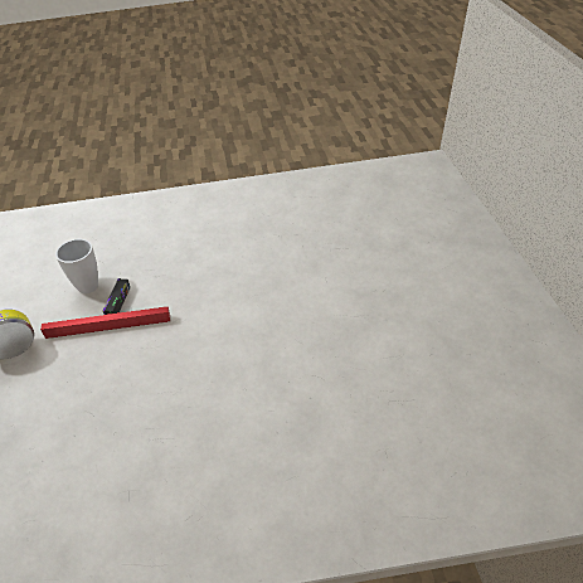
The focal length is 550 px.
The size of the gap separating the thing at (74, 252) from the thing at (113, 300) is 39 mm.
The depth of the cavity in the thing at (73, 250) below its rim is 82 mm.
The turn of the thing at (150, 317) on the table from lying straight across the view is 10 degrees.
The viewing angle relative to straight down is 45 degrees.
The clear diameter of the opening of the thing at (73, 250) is 59 mm.
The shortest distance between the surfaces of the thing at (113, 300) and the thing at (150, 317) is 8 mm.
